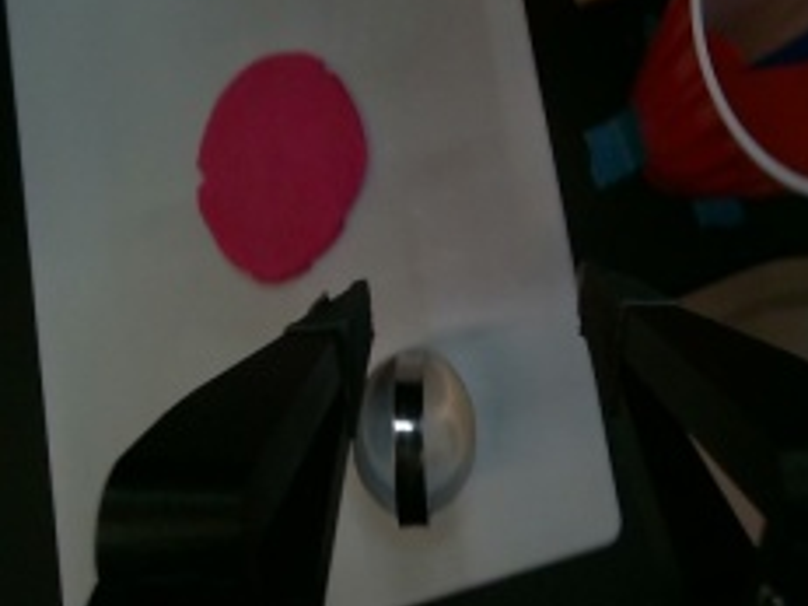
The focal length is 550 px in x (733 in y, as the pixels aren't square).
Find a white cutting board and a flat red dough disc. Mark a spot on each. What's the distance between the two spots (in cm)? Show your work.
White cutting board: pixel (386, 5), depth: about 27.7 cm
Flat red dough disc: pixel (281, 159), depth: about 26.9 cm
Offset across the image: about 7.8 cm
Depth offset = 27.7 - 26.9 = 0.8 cm
Straight-line distance = sqrt(offset across the image^2 + depth offset^2) = sqrt(7.8^2 + 0.8^2) = 7.8 cm
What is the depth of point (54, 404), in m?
0.259
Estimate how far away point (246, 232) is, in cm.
26.6
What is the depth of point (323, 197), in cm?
26.8
